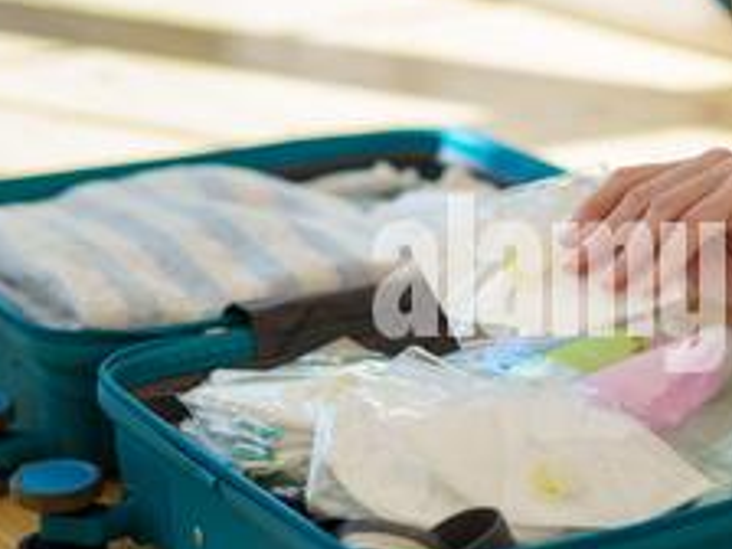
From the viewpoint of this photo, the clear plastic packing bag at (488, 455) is 151.0 cm away.
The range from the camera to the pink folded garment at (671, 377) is 160.9 cm.
